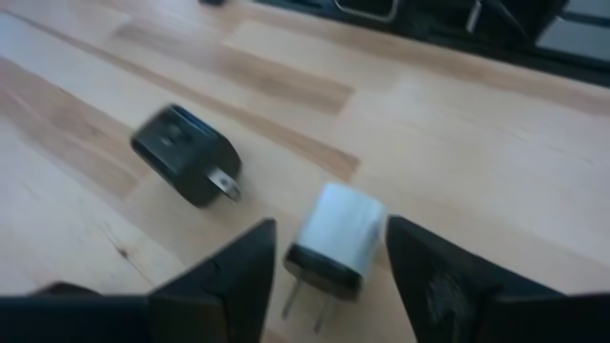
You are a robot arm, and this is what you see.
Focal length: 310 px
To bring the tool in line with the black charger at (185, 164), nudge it left.
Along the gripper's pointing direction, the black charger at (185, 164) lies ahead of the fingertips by 3 cm.
